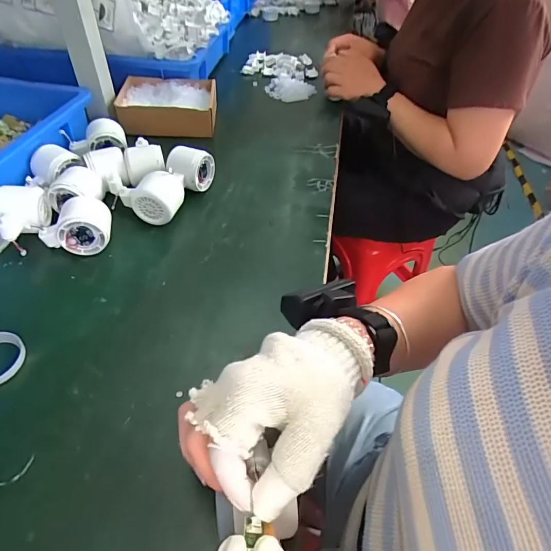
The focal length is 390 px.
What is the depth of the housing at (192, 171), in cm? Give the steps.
Opposite edges: (166, 168), (215, 168)
Physical size ≈ 7.2 cm
Size in the image = 215 - 166 = 49 px
Distance from the camera = focal length · physical size / size in the image = 390 · 7.2 / 49 = 57.3 cm
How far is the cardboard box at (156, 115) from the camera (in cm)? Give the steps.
Opposite edges: (113, 105), (216, 109)
Physical size ≈ 18.8 cm
Size in the image = √((216 - 113)² + (109 - 105)²) = 103 px
Distance from the camera = focal length · physical size / size in the image = 390 · 18.8 / 103 = 71.2 cm
